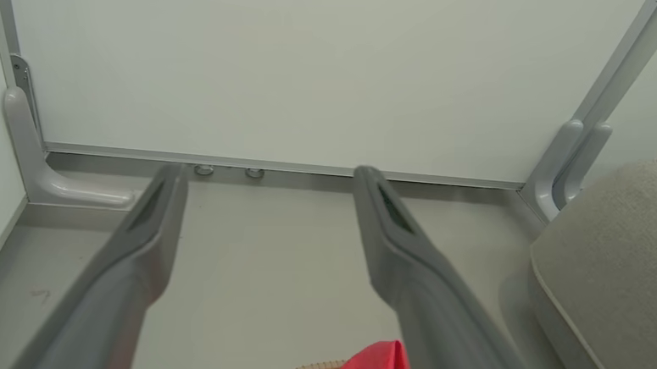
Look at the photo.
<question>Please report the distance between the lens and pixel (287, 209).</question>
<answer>79.0 cm or so.</answer>
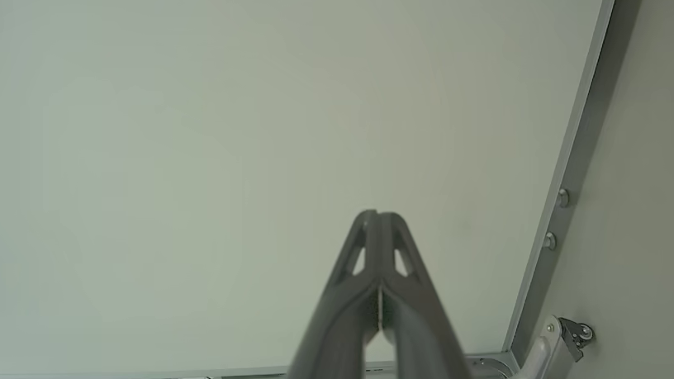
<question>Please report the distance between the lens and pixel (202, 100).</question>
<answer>63.3 cm or so.</answer>
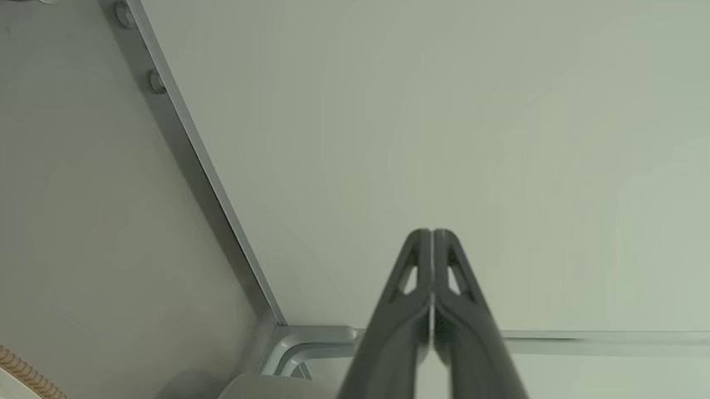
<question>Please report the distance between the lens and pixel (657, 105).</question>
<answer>49.1 cm or so.</answer>
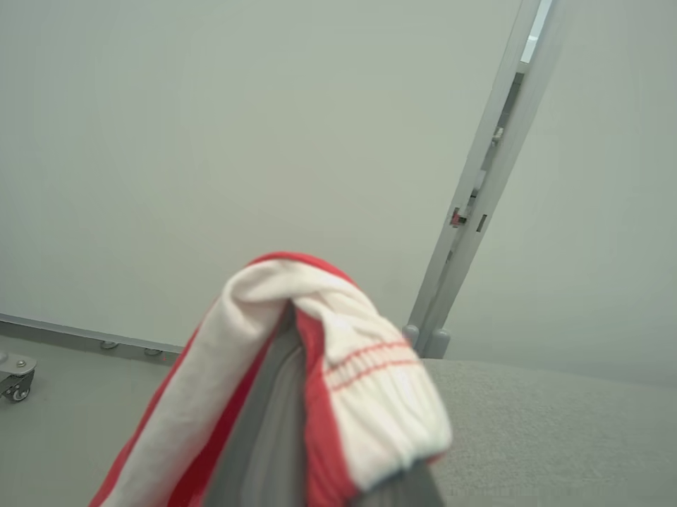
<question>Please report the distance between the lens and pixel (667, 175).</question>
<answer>65.0 cm or so.</answer>
